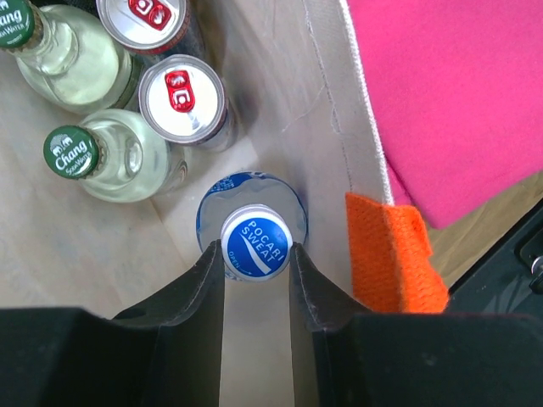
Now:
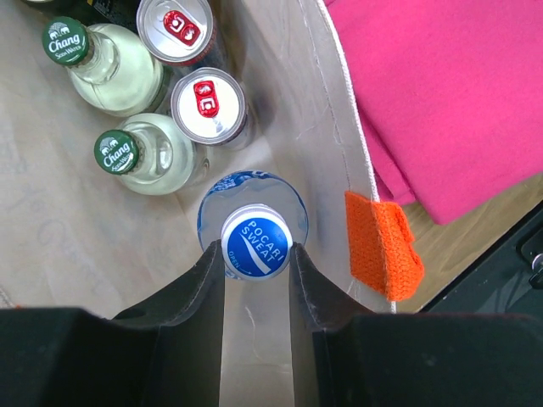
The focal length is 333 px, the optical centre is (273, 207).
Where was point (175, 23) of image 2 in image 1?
[142, 4]
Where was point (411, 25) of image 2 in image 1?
[402, 16]
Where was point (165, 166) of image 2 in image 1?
[135, 169]
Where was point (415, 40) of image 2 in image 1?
[407, 32]
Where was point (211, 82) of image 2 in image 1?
[185, 72]
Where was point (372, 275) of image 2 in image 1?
[381, 298]
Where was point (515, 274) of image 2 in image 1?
[514, 278]
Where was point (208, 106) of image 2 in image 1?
[182, 99]
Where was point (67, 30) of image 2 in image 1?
[5, 4]
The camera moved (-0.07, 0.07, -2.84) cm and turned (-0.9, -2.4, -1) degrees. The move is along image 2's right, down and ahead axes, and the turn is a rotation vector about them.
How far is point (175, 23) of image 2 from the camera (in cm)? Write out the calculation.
Match in image 1: (142, 4)
Lens distortion: small
Without the rotation = (142, 4) rotated by (0.9, 2.4, 1) degrees = (160, -2)
Shift in y = -2 − 23 = -25 px
Pixels from centre = -2 − 207 = -209 px
Depth = (focal length × move down − pixels from centre × move ahead) ÷ shift = (333 × 0.07 − (-209) × (-2.84)) ÷ (-25) = (23.31 − 593.56) ÷ (-25) = -570.25 ÷ (-25) = 22.8 cm
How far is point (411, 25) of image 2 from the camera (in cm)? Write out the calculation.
Match in image 1: (402, 16)
Lens distortion: small
Without the rotation = (402, 16) rotated by (0.9, 2.4, 1) degrees = (423, 8)
Shift in y = 8 − 25 = -17 px
Pixels from centre = 8 − 207 = -199 px
Depth = (focal length × move down − pixels from centre × move ahead) ÷ shift = (333 × 0.07 − (-199) × (-2.84)) ÷ (-17) = (23.31 − 565.16) ÷ (-17) = -541.85 ÷ (-17) = 31.9 cm
